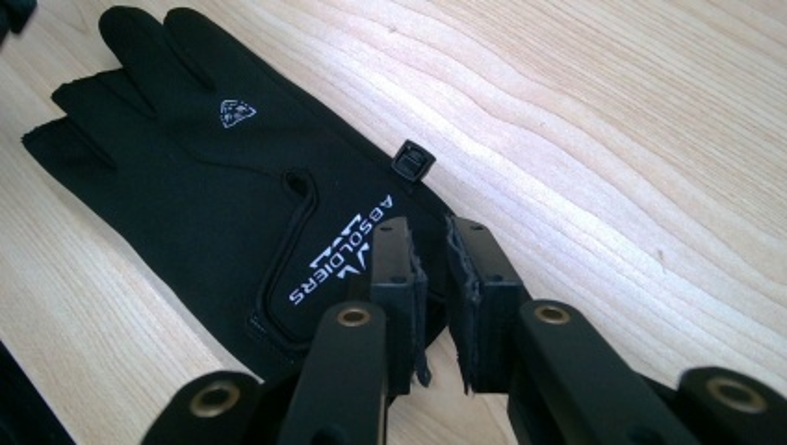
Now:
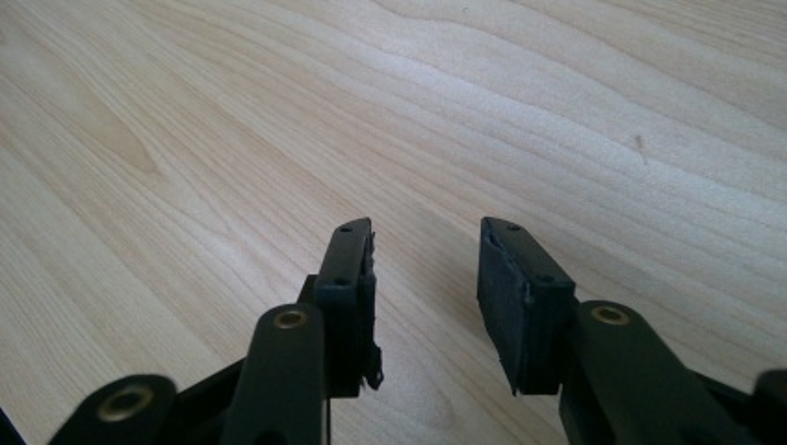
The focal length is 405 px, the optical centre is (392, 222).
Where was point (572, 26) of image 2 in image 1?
[621, 159]
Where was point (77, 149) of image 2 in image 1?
hidden
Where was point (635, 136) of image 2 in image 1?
[658, 250]
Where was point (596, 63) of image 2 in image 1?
[636, 191]
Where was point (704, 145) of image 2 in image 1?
[703, 267]
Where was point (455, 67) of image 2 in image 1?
[531, 168]
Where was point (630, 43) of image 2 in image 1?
[660, 181]
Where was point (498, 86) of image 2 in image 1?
[563, 190]
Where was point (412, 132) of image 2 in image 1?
[493, 212]
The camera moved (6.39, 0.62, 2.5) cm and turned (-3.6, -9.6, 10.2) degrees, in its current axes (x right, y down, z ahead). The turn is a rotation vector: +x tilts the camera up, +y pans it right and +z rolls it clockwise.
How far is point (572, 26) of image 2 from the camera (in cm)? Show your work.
In image 1: (621, 159)
Lens distortion: small
Corrected for the turn = (621, 159) rotated by (3.6, 9.6, -10.2) degrees = (705, 72)
Parallax in x = 705 - 572 = 133 px
Pixels from centre = 705 - 392 = 313 px
Depth = (focal length * move right - pixels from centre * move ahead) / parallax = (405 * 6.39 - 313 * 2.5) / 133 = (2587.95 - 782.5) / 133 = 1805.45 / 133 = 13.6 cm
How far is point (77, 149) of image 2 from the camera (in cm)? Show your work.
In image 1: hidden, so can't triangulate
Depth ~ 18.9 cm
